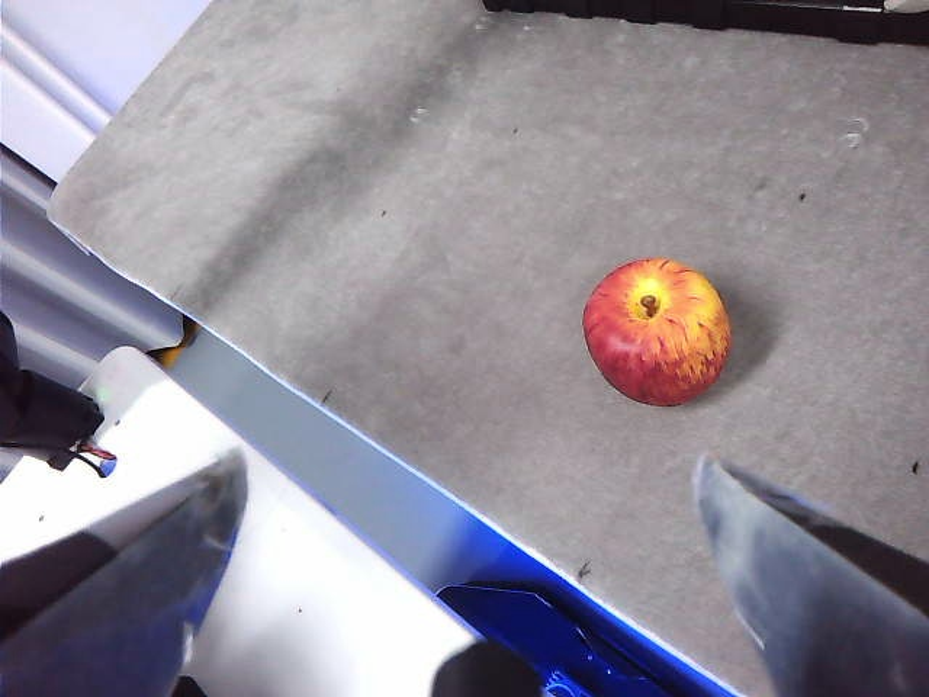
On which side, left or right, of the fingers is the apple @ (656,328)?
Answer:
Right.
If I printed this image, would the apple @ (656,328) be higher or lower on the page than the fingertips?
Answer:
Higher.
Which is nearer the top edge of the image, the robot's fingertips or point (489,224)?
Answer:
Point (489,224).
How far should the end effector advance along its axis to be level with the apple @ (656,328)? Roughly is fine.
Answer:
Roughly 18 cm.
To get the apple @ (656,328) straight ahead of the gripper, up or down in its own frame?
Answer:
Down.
